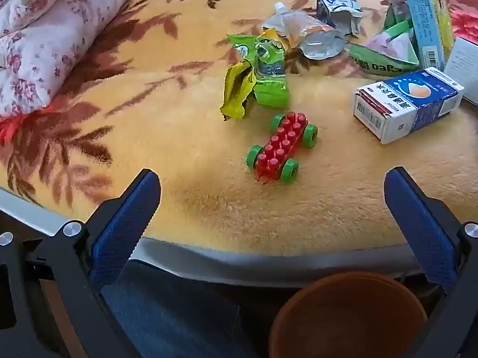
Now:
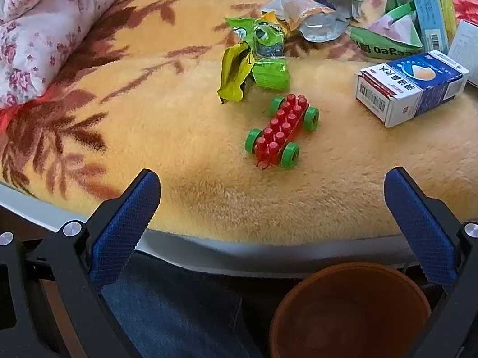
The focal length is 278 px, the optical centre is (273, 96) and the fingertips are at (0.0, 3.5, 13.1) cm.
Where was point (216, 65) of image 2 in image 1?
[218, 81]
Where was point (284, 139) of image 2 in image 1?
[284, 155]
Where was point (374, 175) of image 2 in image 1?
[369, 190]
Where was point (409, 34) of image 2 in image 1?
[406, 52]
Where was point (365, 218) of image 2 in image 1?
[361, 231]
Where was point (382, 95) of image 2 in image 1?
[378, 113]
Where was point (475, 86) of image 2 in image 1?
[470, 102]
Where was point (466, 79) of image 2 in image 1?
[461, 95]
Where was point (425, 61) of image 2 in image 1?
[421, 78]
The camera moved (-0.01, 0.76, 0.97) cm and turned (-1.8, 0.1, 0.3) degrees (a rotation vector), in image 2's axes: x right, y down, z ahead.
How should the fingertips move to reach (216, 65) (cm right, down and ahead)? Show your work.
In image 1: (218, 81)
Lens distortion: small
Without the rotation = (218, 81) rotated by (1.8, -0.1, -0.3) degrees = (217, 73)
Shift in y = 73 − 65 = 8 px, too small to triangulate
Depth by eye ≈ 30.7 cm
Right of the camera = (x − centre x) × depth / focal length = (216 − 273) × 30.7 / 278 = -6.3 cm
Down from the camera = (y − centre y) × depth / focal length = (65 − 96) × 30.7 / 278 = -3.4 cm
From the fingertips = (right, down, depth) − fingertips = (-6.3, -3.4, 30.7) − (0.0, 3.5, 13.1) = (-6.3, -6.9, 17.6) cm
Between the fingers? no
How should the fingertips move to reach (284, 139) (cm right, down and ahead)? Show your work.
In image 1: (284, 155)
Lens distortion: small
Without the rotation = (284, 155) rotated by (1.8, -0.1, -0.3) degrees = (284, 146)
Shift in y = 146 − 139 = 7 px, too small to triangulate
Depth by eye ≈ 20.0 cm
Right of the camera = (x − centre x) × depth / focal length = (284 − 273) × 20.0 / 278 = 0.8 cm
Down from the camera = (y − centre y) × depth / focal length = (139 − 96) × 20.0 / 278 = 3.1 cm
From the fingertips = (right, down, depth) − fingertips = (0.8, 3.1, 20.0) − (0.0, 3.5, 13.1) = (0.8, -0.4, 6.9) cm
Between the fingers? no
